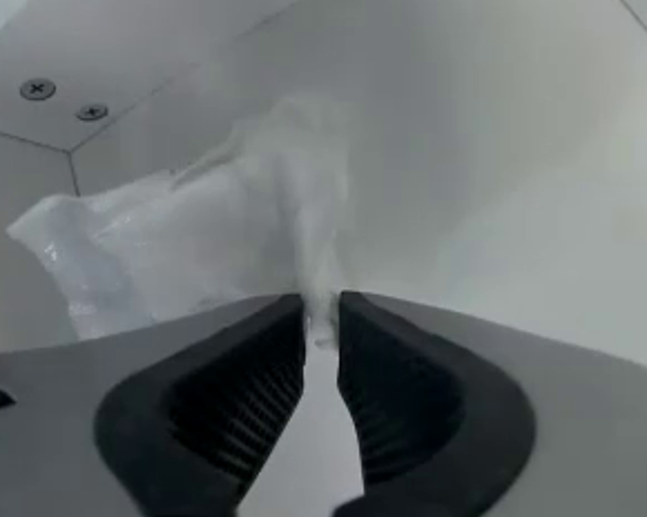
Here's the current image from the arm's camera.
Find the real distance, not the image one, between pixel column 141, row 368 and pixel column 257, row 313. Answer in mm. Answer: 38
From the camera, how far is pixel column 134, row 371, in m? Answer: 0.070
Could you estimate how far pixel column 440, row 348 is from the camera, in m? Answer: 0.080
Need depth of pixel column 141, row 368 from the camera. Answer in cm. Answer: 7.1
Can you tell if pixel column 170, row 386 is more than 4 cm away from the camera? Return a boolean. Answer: true
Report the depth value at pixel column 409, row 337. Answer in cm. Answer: 8.6
